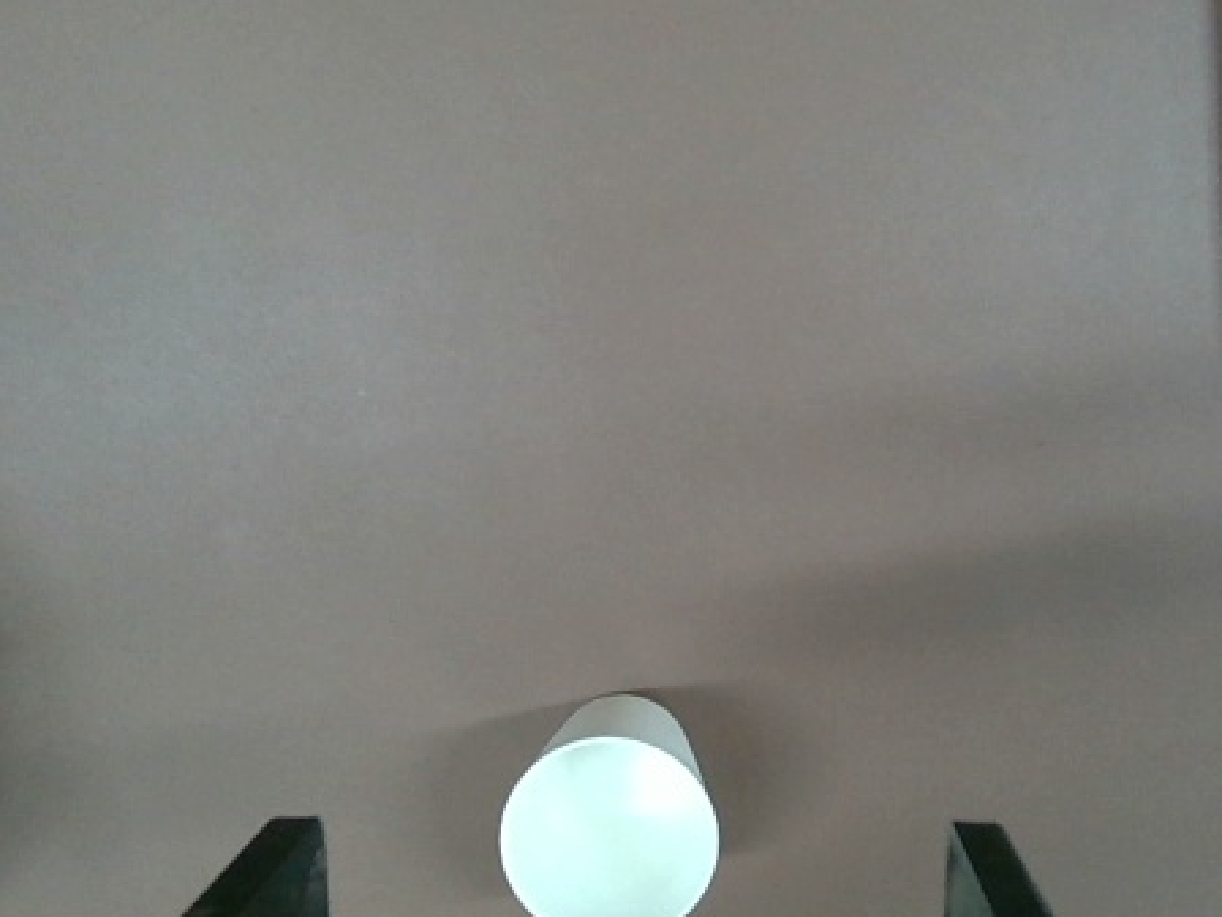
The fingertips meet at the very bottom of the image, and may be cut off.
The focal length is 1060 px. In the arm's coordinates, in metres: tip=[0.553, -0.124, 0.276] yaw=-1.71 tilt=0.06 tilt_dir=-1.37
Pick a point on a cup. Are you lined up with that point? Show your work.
Cup: pixel (613, 820)
Spot straight below the gripper: (641, 583)
Offset right in the picture ≈ -0.012 m
Offset up in the picture ≈ -0.072 m
Picture right, in the arm's axes = (cos(yaw), sin(yaw)) = (cos(-1.71), sin(-1.71)) = (-0.139, -0.990)
Picture up, in the arm's axes = (-sin(yaw), cos(yaw)) = (0.990, -0.139)
Move = offset right × picture right + offset up × picture up = -0.012 × (-0.139, -0.990) + (-0.072) × (0.990, -0.139) = (-0.070, 0.022) m
New position = tip + move = (0.553, -0.124) + (-0.070, 0.022) = (0.483, -0.102) m
Length of the move = √((-0.070)² + 0.022²) = 0.073 m
Lined up (within 0.02 m)? 0.073 ≥ 0.02, so no
